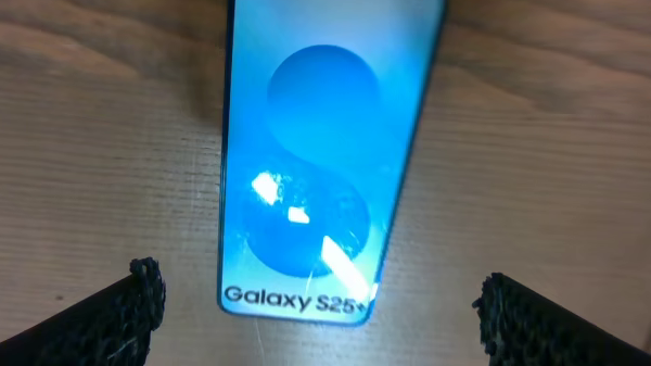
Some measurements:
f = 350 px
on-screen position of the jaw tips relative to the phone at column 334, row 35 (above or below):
below
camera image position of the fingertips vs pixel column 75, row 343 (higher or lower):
higher
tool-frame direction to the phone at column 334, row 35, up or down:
up
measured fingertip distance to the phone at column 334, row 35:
86 millimetres
